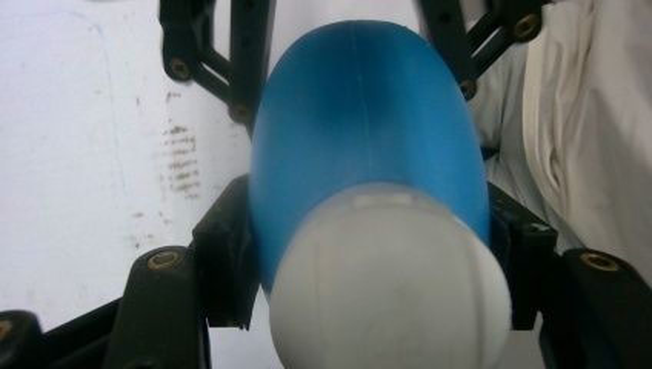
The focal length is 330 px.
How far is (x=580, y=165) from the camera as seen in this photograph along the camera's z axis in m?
0.39

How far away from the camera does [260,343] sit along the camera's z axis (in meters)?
0.35

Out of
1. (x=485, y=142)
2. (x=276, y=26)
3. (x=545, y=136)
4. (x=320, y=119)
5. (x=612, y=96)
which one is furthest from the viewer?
(x=485, y=142)

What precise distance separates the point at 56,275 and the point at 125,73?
220 mm

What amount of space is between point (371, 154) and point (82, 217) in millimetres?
375

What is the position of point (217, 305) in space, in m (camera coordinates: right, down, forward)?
(-0.025, 0.027, 0.075)

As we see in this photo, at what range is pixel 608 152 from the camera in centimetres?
36.5

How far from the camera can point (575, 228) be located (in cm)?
40.7

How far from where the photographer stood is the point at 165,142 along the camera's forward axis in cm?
32.8

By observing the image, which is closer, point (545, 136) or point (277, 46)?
point (277, 46)

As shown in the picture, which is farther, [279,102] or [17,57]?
[17,57]

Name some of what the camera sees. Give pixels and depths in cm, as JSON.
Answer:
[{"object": "bottle", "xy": [369, 131], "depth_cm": 6.6}, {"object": "cap", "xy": [385, 292], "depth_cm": 5.1}]

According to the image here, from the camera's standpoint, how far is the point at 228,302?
0.07 metres

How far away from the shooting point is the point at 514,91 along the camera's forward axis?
43.1 cm

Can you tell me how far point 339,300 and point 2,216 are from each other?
0.43 metres

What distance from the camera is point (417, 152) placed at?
6.4 centimetres

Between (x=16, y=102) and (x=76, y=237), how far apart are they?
14.3 cm

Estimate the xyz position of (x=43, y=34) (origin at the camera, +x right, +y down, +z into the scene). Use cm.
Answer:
(-27.0, -14.4, 31.7)
